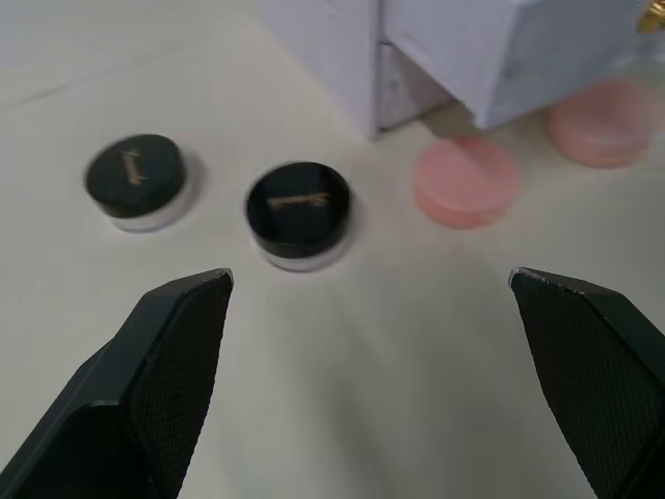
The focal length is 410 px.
pixel (x=495, y=105) vs the compacts at (x=299, y=208) nearer camera = pixel (x=495, y=105)
pixel (x=413, y=200) camera depth (cm) = 22.9
estimated depth of pixel (x=275, y=272) (cm) = 21.2
pixel (x=122, y=225) depth (from camera) (cm) = 22.3
